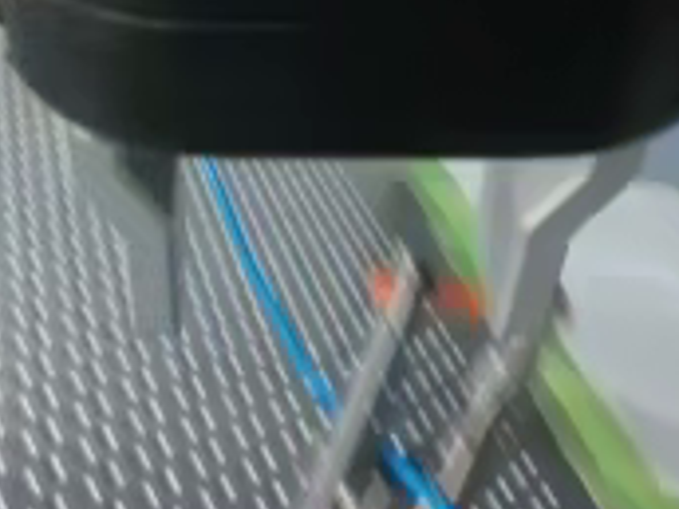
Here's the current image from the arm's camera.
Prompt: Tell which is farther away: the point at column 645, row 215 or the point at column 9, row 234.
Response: I think the point at column 645, row 215.

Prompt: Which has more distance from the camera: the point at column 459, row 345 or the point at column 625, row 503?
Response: My answer is the point at column 459, row 345.

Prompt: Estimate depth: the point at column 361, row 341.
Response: Roughly 54.7 cm from the viewpoint.

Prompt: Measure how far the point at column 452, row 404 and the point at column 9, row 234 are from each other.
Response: I'd say 20.9 cm.

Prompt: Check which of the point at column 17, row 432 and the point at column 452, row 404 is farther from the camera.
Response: It's the point at column 452, row 404.

